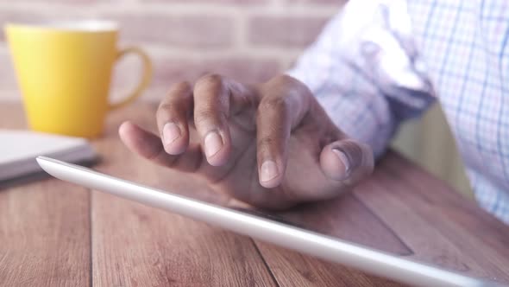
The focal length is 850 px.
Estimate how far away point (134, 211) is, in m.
0.502
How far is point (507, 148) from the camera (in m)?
0.556
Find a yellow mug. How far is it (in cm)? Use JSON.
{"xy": [68, 74], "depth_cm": 63.7}
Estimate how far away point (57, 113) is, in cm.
64.9
